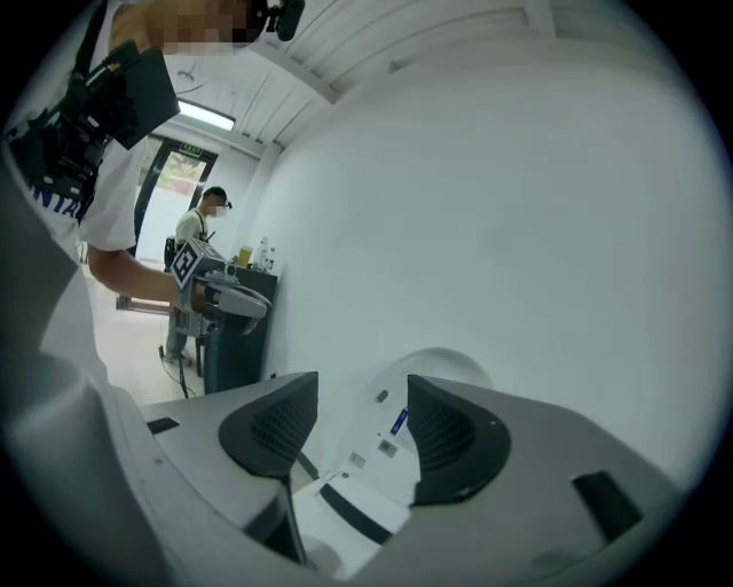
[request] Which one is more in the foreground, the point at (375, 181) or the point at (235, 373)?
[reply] the point at (375, 181)
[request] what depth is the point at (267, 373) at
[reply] roughly 43.6 inches
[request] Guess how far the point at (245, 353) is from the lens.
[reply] roughly 41.6 inches
